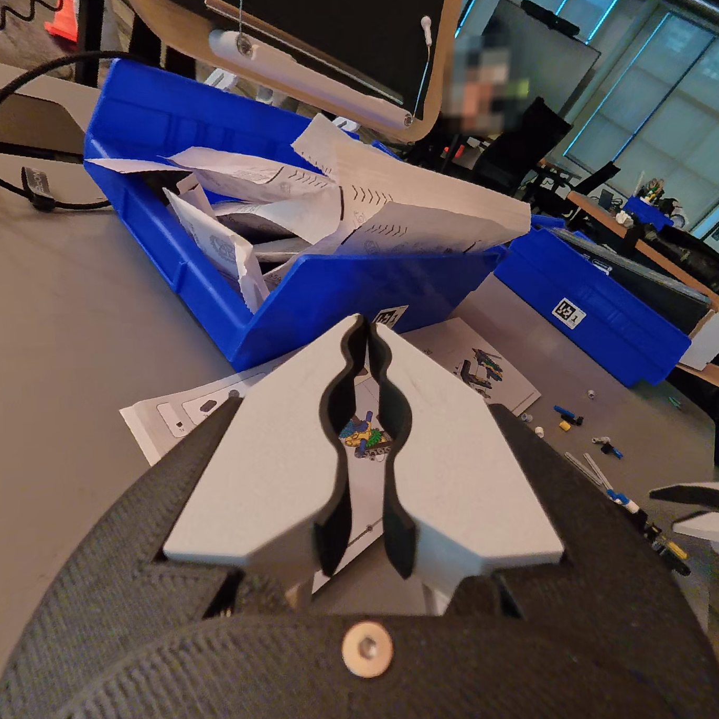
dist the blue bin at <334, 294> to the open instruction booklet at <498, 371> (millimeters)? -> about 247 millimeters
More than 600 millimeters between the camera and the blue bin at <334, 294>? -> no
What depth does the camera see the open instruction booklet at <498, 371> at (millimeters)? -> about 436 millimeters
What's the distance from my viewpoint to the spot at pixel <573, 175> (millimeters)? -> about 4794 millimeters
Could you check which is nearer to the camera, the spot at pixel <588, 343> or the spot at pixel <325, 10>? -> the spot at pixel <325, 10>
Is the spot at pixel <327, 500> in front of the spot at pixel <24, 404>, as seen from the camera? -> yes
